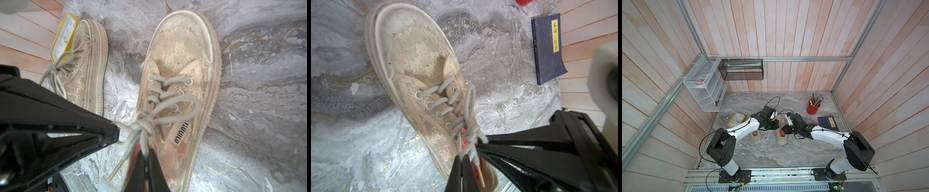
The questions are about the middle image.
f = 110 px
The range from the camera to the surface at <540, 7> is 32.4 cm.
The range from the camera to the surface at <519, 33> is 27.9 cm.
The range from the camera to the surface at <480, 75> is 22.1 cm.
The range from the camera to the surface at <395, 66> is 10.4 cm.
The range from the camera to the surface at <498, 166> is 11.3 cm.
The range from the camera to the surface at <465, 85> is 14.6 cm.
